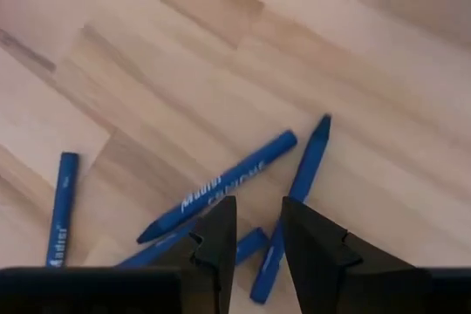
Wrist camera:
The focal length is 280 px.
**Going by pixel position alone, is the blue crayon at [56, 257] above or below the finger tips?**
Below

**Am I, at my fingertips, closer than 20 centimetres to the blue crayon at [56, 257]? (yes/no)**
Yes

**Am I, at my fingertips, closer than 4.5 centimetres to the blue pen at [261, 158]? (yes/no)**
Yes

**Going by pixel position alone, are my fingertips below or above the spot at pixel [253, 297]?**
Above

